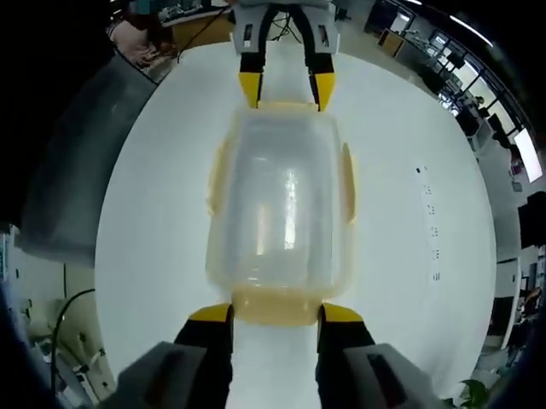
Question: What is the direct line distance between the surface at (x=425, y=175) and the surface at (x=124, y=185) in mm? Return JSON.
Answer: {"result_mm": 563}

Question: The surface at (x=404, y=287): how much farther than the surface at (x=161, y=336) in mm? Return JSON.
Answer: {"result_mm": 40}

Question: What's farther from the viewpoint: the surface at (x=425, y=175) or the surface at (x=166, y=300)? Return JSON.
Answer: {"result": "surface at (x=425, y=175)"}

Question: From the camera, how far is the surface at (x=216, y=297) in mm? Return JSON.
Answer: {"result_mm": 190}

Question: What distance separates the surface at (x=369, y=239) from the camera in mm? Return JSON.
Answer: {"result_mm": 222}

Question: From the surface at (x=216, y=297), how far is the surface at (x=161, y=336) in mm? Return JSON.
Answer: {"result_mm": 108}

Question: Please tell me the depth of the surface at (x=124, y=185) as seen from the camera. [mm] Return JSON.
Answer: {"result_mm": 215}

